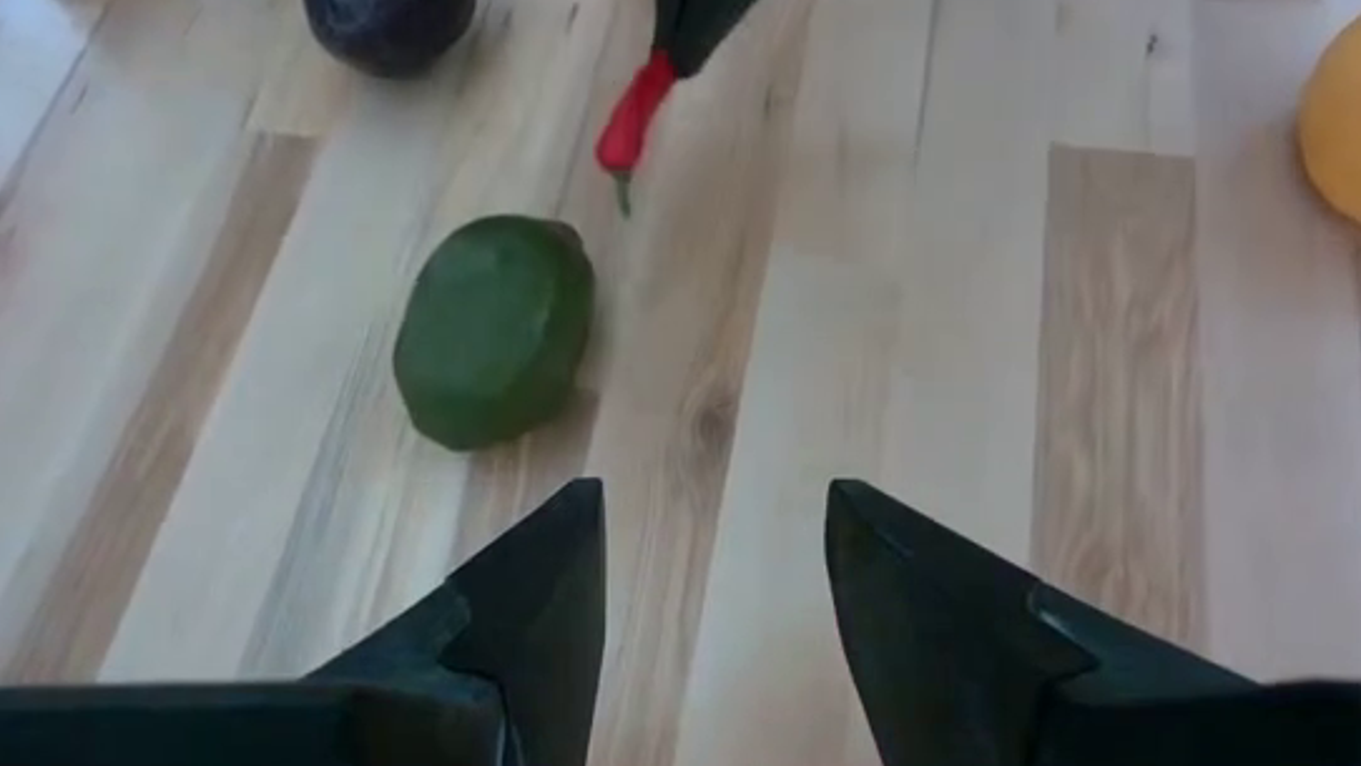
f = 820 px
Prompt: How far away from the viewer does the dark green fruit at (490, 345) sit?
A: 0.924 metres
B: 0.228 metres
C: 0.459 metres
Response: B

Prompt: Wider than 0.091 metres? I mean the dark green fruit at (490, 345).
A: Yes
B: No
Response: B

